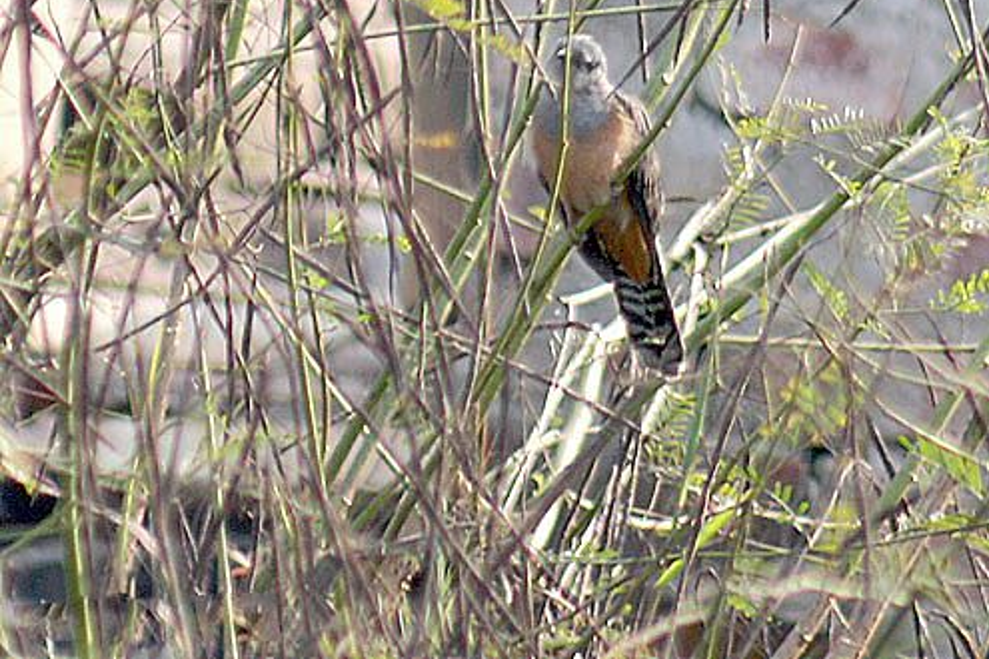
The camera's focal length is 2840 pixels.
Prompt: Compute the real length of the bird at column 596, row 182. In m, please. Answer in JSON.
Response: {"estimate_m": 0.20}

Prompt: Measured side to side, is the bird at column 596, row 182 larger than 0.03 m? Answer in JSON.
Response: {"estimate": true}

